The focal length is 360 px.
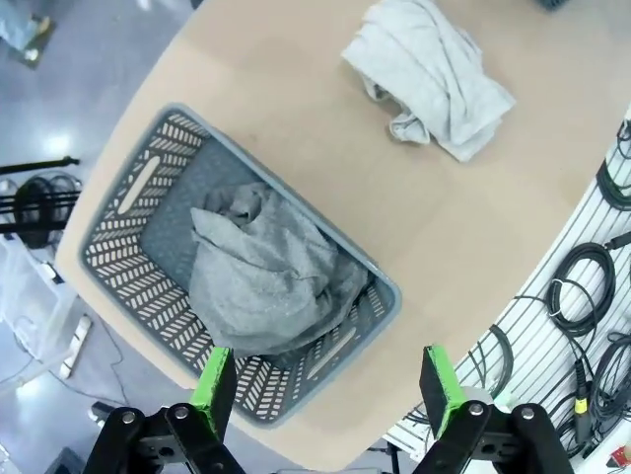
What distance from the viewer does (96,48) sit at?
129.7cm

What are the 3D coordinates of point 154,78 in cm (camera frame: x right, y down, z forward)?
(-22.7, -22.2, 43.8)

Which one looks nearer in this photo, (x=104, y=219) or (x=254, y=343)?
(x=104, y=219)

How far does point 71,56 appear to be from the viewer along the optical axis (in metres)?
1.315

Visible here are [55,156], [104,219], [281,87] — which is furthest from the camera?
[55,156]

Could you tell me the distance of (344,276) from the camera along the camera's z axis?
0.415 meters

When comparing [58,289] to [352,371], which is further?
[58,289]

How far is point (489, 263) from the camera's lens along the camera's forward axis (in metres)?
0.431

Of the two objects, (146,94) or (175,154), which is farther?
(146,94)

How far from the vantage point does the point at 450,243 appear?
1.419 ft

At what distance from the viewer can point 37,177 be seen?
4.654 ft

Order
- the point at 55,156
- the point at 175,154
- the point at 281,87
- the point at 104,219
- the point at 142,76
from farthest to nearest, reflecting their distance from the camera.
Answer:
the point at 55,156
the point at 142,76
the point at 281,87
the point at 175,154
the point at 104,219

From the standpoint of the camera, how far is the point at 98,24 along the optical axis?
1.277 metres

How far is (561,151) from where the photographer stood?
0.399 meters

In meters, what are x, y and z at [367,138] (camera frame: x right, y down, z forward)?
(0.065, -0.118, 0.424)

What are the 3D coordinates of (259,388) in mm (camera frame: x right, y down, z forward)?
(-67, 188, 408)

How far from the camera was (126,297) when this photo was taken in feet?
1.209

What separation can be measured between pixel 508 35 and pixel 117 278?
59.5cm

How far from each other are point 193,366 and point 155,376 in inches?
54.98

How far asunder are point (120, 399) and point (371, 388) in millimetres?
1660

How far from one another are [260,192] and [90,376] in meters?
1.805

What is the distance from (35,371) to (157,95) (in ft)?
5.212

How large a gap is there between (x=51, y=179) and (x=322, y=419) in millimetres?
1696
